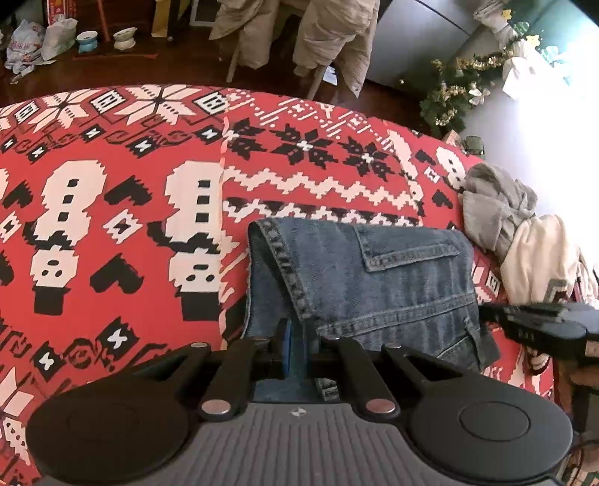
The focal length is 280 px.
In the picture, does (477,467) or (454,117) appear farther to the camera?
(454,117)

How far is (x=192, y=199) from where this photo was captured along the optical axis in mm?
222

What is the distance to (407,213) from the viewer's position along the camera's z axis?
304mm

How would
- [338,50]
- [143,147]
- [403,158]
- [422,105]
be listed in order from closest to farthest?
1. [143,147]
2. [403,158]
3. [338,50]
4. [422,105]

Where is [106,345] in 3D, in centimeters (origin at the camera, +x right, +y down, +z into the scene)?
(-13.9, 6.1, 15.9)

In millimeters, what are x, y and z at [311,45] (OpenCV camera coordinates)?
(41, -714, 721)

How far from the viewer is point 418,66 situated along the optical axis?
115.6cm

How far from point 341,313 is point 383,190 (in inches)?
6.87

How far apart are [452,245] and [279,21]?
1038 mm

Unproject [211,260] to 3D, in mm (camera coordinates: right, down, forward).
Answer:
(-68, 0, 212)

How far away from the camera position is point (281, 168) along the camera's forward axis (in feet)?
0.87

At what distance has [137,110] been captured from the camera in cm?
23.5

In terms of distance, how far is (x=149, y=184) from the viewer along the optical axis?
0.701ft

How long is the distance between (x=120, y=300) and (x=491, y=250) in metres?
0.43

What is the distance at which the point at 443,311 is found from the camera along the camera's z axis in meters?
0.23

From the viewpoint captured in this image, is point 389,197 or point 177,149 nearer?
point 177,149

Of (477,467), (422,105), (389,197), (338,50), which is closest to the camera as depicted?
(477,467)

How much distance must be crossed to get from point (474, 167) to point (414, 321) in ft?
1.03

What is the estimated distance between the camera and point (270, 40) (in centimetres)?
77.7

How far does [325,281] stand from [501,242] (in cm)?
29.3

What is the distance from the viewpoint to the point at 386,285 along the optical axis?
217 mm

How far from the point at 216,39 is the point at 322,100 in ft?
1.81

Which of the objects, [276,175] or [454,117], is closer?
[276,175]
